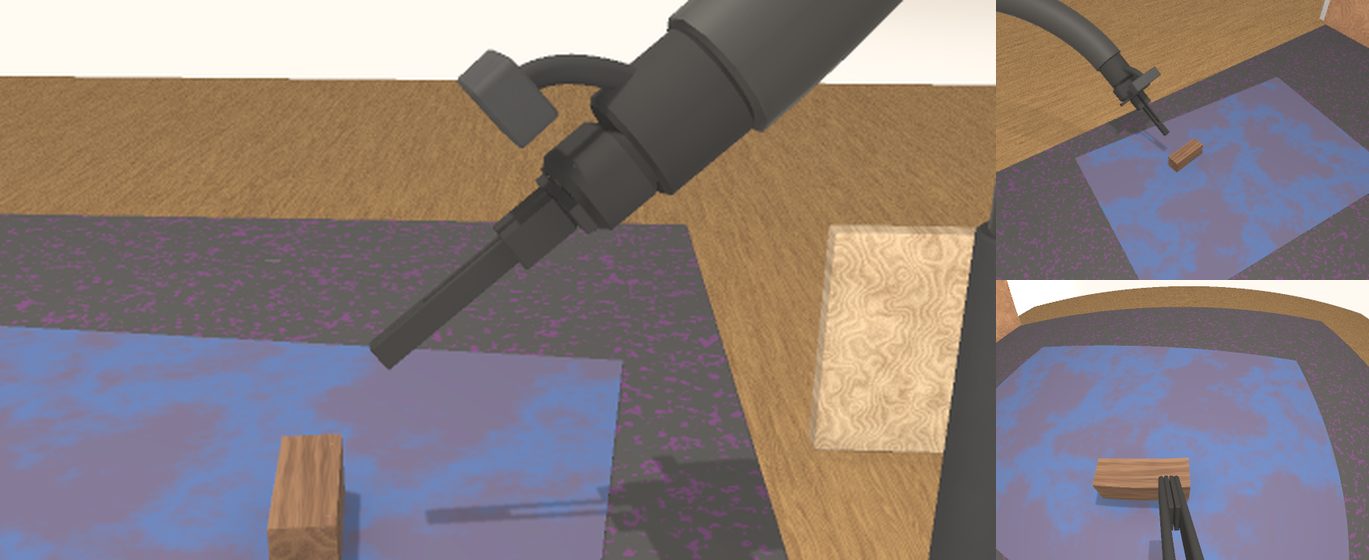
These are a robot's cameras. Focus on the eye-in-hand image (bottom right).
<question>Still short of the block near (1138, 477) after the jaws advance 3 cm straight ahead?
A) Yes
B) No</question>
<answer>A</answer>
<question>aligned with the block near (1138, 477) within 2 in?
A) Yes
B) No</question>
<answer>A</answer>
